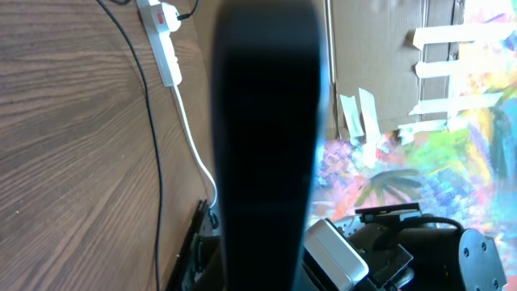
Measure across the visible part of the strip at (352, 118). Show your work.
True size ≈ 16.3 cm
Edges: (347, 96), (356, 136)
Size in pixels = sqrt((356 - 347)^2 + (136 - 96)^2) = 41 px
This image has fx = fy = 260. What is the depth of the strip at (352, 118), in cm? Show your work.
Distance from the camera = focal length * true size / size in pixels = 260 * 16.3 / 41 = 103.4 cm
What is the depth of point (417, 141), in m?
1.035
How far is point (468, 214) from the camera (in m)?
1.176
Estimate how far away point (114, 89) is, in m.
0.372
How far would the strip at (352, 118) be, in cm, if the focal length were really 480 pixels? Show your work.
Distance from the camera = focal length * true size / size in pixels = 480 * 16.3 / 41 = 190.8 cm
